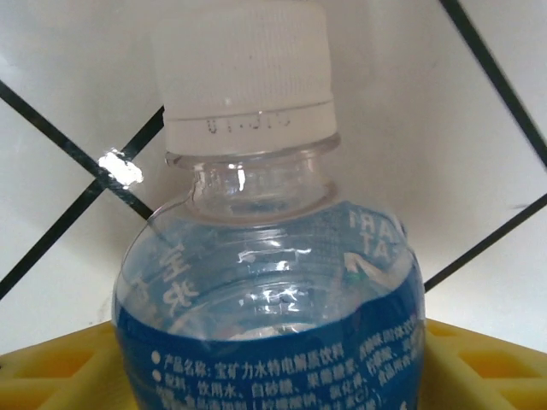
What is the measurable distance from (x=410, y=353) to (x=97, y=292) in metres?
0.097

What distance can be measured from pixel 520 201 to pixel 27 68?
14.8 centimetres

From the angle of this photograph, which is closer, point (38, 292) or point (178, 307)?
point (178, 307)

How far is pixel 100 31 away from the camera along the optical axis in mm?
85

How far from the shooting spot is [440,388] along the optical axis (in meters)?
0.067

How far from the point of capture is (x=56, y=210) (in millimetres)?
101

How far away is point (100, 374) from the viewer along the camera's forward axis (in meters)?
0.062

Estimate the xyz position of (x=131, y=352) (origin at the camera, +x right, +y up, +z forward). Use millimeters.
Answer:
(-26, -27, 63)

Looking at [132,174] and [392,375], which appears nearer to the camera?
[392,375]

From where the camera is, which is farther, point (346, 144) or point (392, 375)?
point (346, 144)

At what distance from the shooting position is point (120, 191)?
10.0 cm

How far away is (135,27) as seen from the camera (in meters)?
0.085

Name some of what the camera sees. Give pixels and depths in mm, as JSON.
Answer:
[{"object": "blue-label bottle", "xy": [273, 341], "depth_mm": 54}]

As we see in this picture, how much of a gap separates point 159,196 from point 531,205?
0.117 meters

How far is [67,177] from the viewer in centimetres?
9.8

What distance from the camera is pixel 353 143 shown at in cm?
9.8

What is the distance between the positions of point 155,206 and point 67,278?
0.132 ft

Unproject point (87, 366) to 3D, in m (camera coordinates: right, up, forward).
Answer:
(-0.035, -0.030, 0.064)
